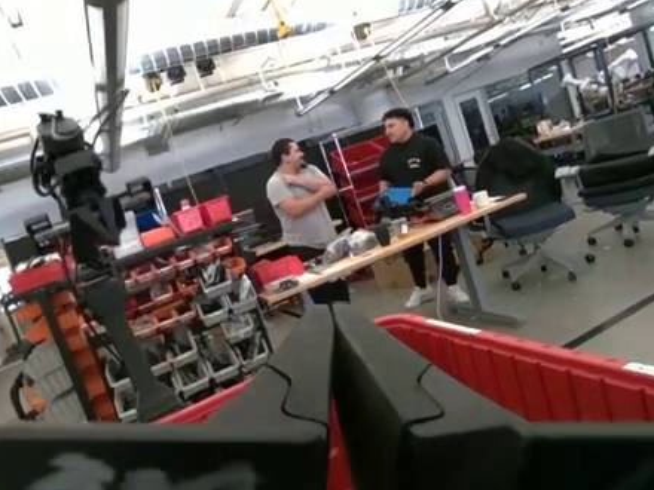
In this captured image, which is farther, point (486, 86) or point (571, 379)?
point (486, 86)

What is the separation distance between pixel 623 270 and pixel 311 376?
3.913 m

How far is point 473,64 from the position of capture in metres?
5.427

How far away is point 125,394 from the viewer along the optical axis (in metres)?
2.355

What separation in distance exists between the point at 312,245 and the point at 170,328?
3.579 feet

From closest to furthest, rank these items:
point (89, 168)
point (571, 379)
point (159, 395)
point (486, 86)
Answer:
point (571, 379) → point (89, 168) → point (159, 395) → point (486, 86)

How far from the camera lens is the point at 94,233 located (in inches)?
25.71

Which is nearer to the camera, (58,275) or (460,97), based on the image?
(58,275)

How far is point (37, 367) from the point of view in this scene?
8.316 feet

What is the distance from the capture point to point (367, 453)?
0.246 feet

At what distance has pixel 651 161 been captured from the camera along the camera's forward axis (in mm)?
3696

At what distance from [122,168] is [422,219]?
3344mm

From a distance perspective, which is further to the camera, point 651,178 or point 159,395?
point 651,178

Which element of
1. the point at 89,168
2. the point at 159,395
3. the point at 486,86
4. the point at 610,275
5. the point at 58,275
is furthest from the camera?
the point at 486,86

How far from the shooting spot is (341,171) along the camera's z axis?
5186 mm

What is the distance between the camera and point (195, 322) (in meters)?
2.449

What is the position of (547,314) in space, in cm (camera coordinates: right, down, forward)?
(137.2, 43.3, 313.2)

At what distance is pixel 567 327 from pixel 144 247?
2.392 meters

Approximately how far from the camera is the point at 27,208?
4775mm

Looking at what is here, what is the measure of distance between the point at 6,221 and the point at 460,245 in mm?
4493

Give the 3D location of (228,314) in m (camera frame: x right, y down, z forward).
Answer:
(-0.513, 0.356, 2.426)

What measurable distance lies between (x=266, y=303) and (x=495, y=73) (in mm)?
4329

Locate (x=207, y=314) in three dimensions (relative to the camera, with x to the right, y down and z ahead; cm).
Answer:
(-62.3, 35.8, 242.8)
